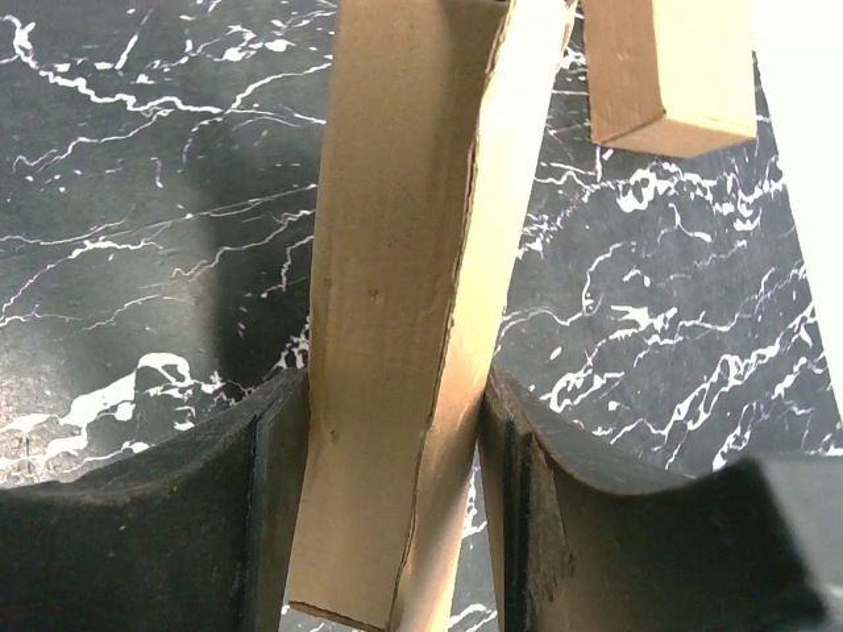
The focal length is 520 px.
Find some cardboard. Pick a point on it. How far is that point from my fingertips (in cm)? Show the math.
Where the fingertips would meet: at (394, 379), depth ~ 14.9 cm
Cardboard: at (443, 82), depth ~ 10.4 cm
Forward = object depth - fingertip depth = 10.4 - 14.9 = -4.5 cm
Right of the fingertips ~ 1.2 cm
Down from the fingertips ~ -6.5 cm
Distance = sqrt(forward**2 + right**2 + down**2) = sqrt((-4.5)**2 + 1.2**2 + (-6.5)**2) = 8.0 cm
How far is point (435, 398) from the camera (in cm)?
12.1
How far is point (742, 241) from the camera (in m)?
0.409
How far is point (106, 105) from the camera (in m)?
0.217
